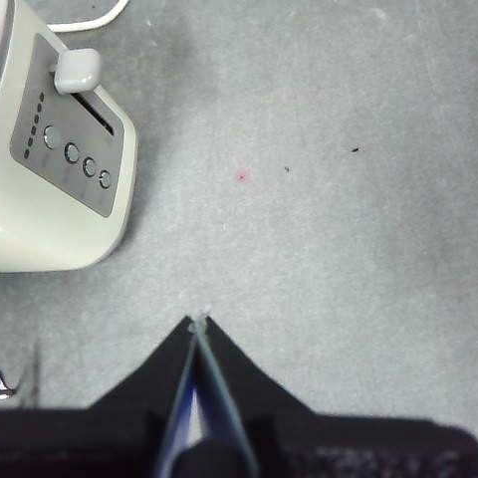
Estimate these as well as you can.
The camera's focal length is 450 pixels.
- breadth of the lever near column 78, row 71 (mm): 28
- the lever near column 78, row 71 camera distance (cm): 26.5
